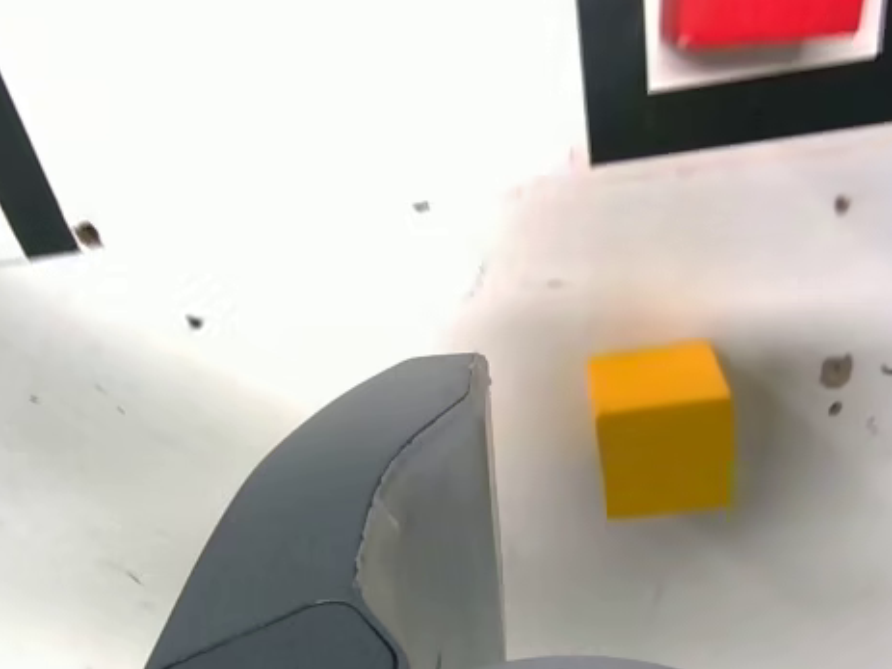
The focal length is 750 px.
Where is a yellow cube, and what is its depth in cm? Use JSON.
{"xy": [661, 401], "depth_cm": 21.3}
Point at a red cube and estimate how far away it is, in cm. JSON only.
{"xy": [717, 6], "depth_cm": 16.4}
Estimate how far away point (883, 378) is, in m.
0.25
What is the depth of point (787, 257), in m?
0.23
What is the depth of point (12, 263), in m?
0.25
